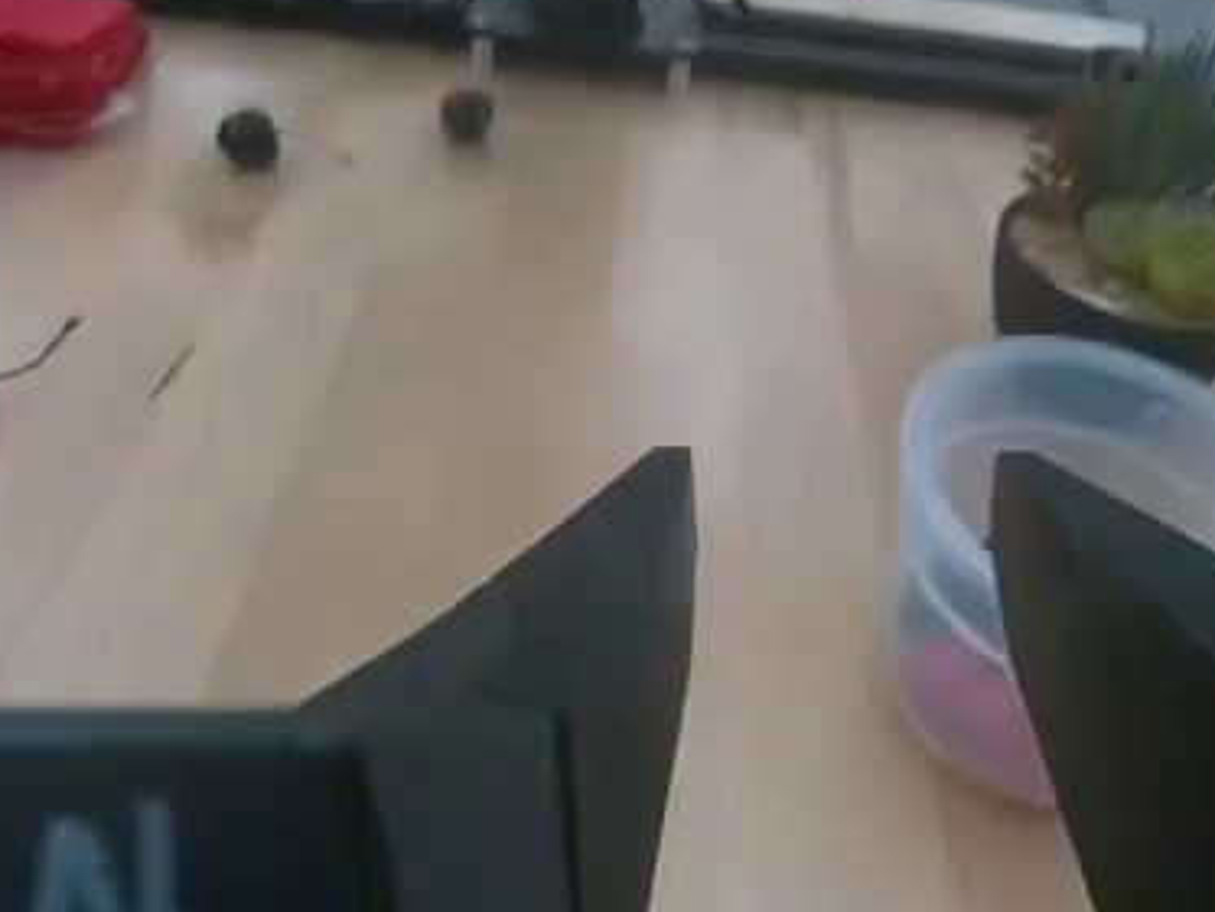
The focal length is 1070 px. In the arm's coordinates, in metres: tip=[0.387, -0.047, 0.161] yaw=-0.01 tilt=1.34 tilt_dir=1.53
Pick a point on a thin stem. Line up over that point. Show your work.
Thin stem: pixel (30, 366)
Where the gripper would land: below the picture
Gap right in the picture ≈ -0.220 m
Gap up in the picture ≈ 0.203 m
Picture right, in the arm's axes = (cos(yaw), sin(yaw)) = (cos(-0.01), sin(-0.01)) = (1.000, -0.010)
Picture up, in the arm's axes = (-sin(yaw), cos(yaw)) = (0.010, 1.000)
Move = gap right × picture right + gap up × picture up = -0.220 × (1.000, -0.010) + 0.203 × (0.010, 1.000) = (-0.218, 0.205) m
New position = tip + move = (0.387, -0.047) + (-0.218, 0.205) = (0.169, 0.158) m
Distance to move = √((-0.218)² + 0.205²) = 0.299 m
Lined up before the move (within 0.02 m)? 0.299 ≥ 0.02, so no
